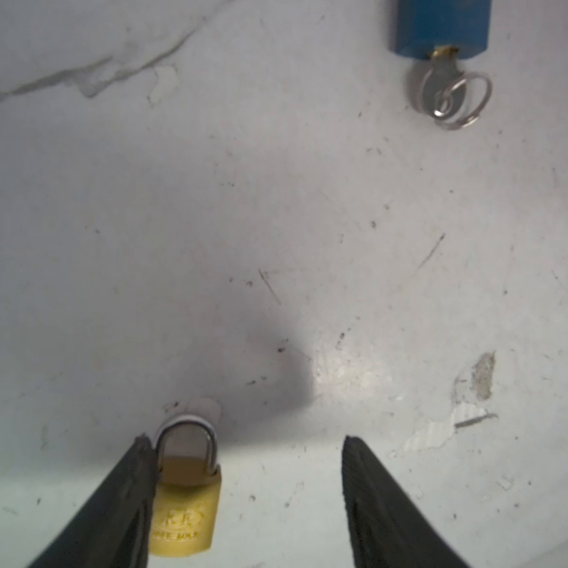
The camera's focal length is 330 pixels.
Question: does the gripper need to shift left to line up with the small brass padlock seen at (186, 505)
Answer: yes

